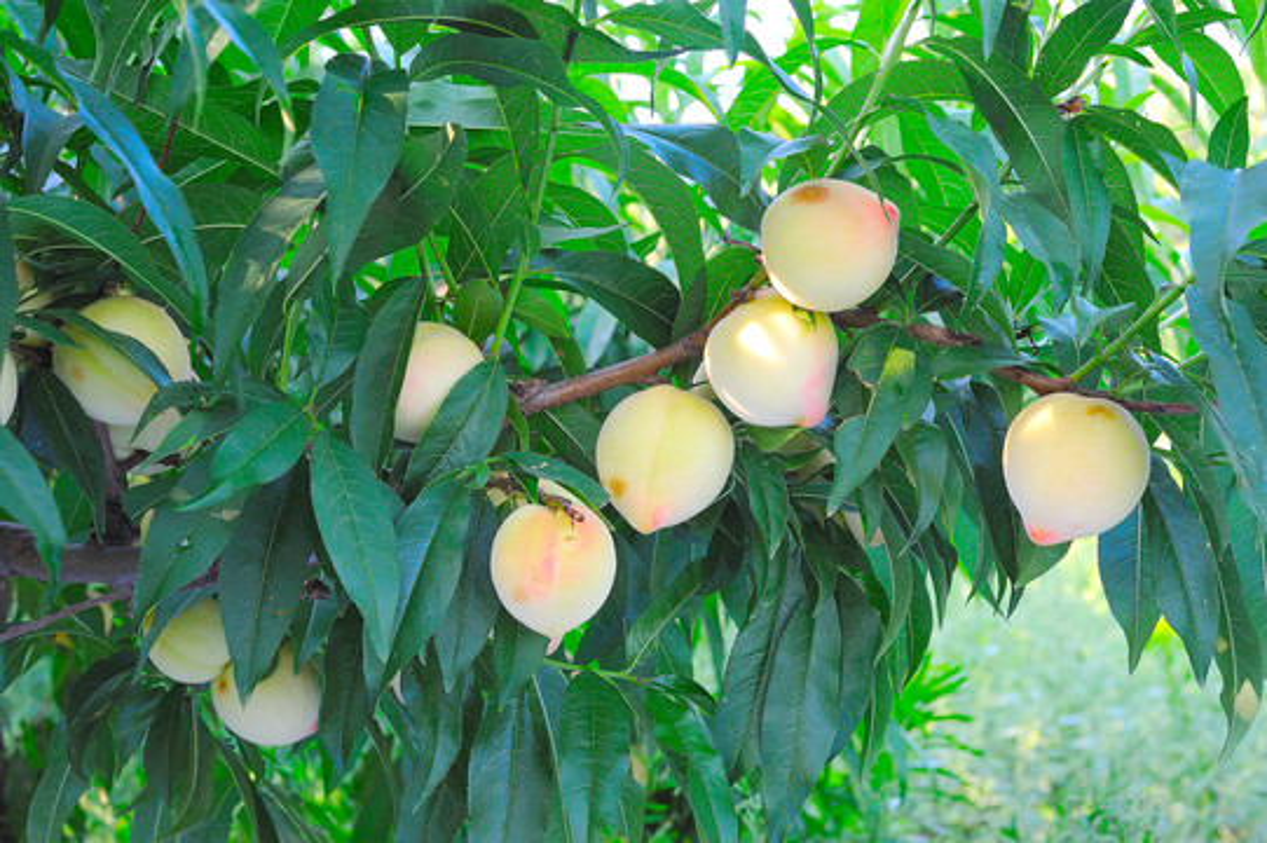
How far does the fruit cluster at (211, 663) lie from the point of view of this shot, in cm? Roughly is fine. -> approximately 117 cm
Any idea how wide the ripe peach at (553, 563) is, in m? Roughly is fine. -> approximately 0.06 m
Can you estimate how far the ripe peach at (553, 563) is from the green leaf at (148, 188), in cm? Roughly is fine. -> approximately 27 cm
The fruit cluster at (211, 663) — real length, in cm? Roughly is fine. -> approximately 12 cm
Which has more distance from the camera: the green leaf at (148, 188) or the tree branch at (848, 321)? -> the tree branch
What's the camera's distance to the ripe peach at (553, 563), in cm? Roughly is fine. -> approximately 95 cm
